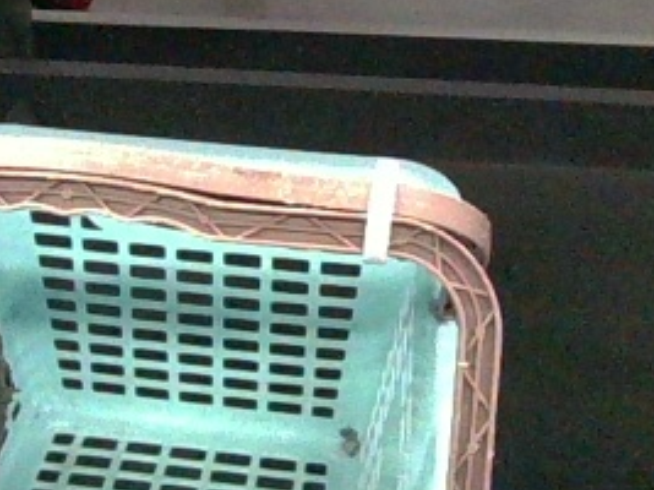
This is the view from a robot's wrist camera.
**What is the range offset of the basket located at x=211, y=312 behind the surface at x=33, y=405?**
Looks like 47.6 cm.

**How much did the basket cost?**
I can't tell what the basket cost from the photo.

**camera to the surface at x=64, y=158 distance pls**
Roughly 32.1 cm from the viewpoint.

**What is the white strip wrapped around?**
The white strip is wrapped around the rim and band at the top of the basket.

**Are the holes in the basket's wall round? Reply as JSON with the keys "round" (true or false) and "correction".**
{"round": false, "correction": "The holes in the basket's wall are rectangular."}

